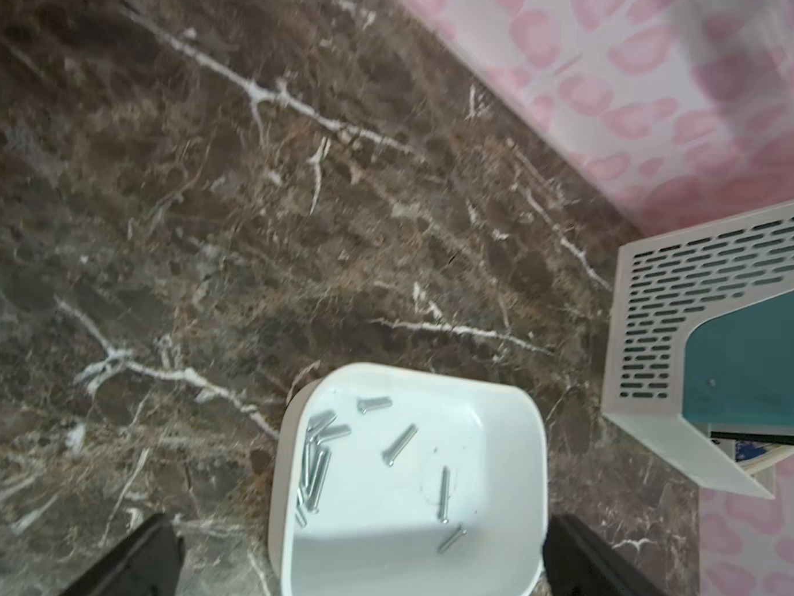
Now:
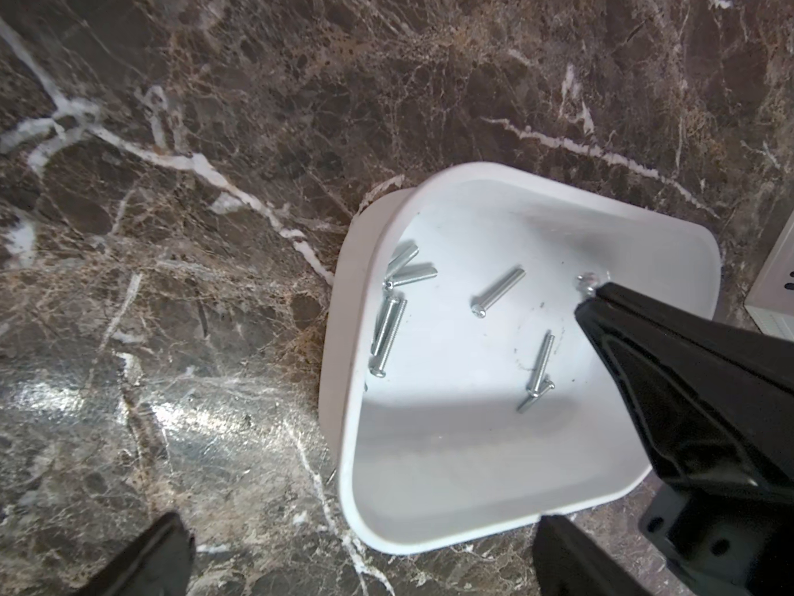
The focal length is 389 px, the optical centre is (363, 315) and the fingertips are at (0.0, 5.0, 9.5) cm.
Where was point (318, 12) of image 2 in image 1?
[258, 283]
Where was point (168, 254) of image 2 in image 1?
[167, 433]
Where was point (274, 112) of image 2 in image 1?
[235, 338]
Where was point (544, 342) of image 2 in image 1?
[443, 478]
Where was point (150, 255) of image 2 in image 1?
[155, 435]
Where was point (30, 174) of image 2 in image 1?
[87, 395]
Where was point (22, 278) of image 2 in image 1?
[72, 462]
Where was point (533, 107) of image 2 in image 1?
[397, 308]
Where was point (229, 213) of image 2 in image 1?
[207, 401]
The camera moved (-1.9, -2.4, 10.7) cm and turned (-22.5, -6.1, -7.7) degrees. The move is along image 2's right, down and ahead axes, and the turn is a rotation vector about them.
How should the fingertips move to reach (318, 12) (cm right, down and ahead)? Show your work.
In image 1: (258, 283)
Lens distortion: small, but non-square pixels can throw off triangulation
Estimated depth ≈ 16.7 cm
Right of the camera ≈ -1.9 cm
Down from the camera ≈ -12.2 cm
Offset = (right, down, depth) - fingertips = (-1.9, -12.2, 16.7) - (0.0, 5.0, 9.5) = (-1.9, -17.2, 7.2) cm
Between the fingers? no
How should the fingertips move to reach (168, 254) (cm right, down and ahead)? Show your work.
In image 1: (167, 433)
Lens distortion: small
With the camera's turn undone = (167, 433) rotated by (22.5, 6.1, 7.7) degrees = (218, 253)
Parallax in x = 218 - 168 = 50 px
Pixels from centre = 218 - 363 = -145 px
Depth = (focal length · move right - pixels from centre · move ahead) / parallax = (389 · (-1.9) - (-145) · 10.7) / 50 = (-739.1 - (-1551.5)) / 50 = 812.4 / 50 = 16.2 cm
Right of the camera = (x - centre x) · depth / focal length = (168 - 363) · 16.2 / 389 = -8.1 cm
Down from the camera = (y - centre y) · depth / focal length = (254 - 315) · 16.2 / 389 = -2.5 cm
Offset = (right, down, depth) - fingertips = (-8.1, -2.5, 16.2) - (0.0, 5.0, 9.5) = (-8.1, -7.5, 6.7) cm
Between the fingers? no
